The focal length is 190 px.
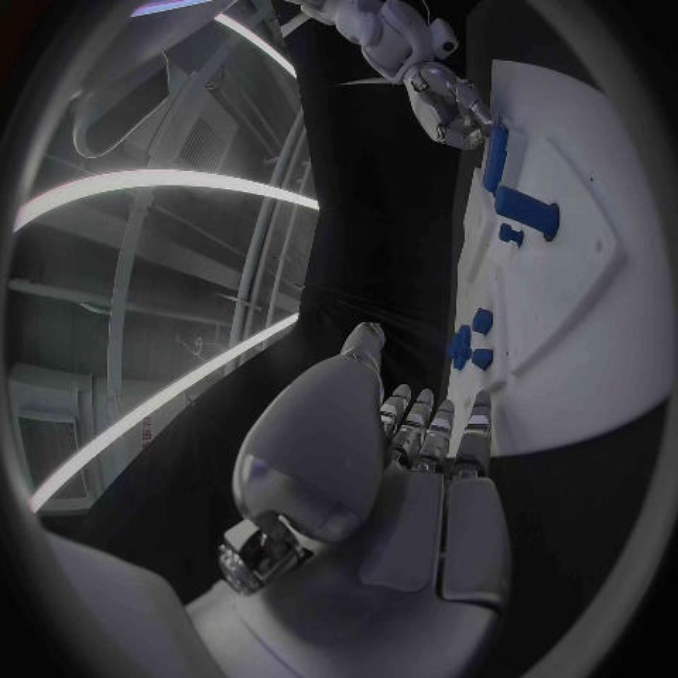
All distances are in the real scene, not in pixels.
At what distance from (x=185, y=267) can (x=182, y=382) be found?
1017mm

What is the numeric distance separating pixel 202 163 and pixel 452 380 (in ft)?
9.153

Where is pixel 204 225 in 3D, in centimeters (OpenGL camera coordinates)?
(-163.6, 110.7, -177.4)

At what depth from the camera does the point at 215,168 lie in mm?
1667

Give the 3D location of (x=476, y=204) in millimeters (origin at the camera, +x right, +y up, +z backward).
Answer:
(229, 184, -240)

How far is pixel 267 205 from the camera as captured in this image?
205.6 cm

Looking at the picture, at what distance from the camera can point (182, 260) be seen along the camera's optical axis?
1583 mm

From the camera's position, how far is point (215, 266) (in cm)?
195.0

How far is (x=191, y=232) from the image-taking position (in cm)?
166.5

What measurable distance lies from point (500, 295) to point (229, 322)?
2970 millimetres

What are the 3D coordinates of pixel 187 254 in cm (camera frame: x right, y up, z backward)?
(-168.7, 75.4, -160.9)

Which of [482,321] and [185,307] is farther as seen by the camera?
[185,307]

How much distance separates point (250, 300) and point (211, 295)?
1.875 feet

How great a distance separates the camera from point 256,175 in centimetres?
230.0

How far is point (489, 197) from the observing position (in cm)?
20.7

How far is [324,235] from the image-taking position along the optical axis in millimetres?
1824

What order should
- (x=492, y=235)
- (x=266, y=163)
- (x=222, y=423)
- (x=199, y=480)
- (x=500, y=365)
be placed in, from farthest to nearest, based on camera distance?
(x=266, y=163) → (x=222, y=423) → (x=199, y=480) → (x=492, y=235) → (x=500, y=365)

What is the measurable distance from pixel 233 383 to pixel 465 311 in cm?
119.7

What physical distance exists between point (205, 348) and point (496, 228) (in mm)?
3022

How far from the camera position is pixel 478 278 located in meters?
0.252

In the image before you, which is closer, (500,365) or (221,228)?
(500,365)

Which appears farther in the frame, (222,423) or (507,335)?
(222,423)

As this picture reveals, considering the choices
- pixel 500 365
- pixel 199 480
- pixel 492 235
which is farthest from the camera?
pixel 199 480
